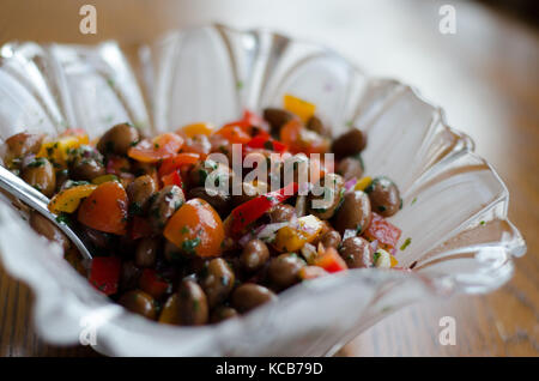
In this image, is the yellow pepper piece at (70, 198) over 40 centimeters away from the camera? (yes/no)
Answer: no
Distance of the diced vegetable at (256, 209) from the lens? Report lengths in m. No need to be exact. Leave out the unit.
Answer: 0.24
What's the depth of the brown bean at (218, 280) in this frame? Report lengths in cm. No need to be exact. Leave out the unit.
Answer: 22
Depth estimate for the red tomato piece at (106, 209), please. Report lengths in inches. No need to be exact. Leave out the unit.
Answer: 9
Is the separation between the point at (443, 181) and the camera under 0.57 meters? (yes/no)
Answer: yes
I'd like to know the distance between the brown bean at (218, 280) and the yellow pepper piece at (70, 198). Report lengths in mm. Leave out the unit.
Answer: 57
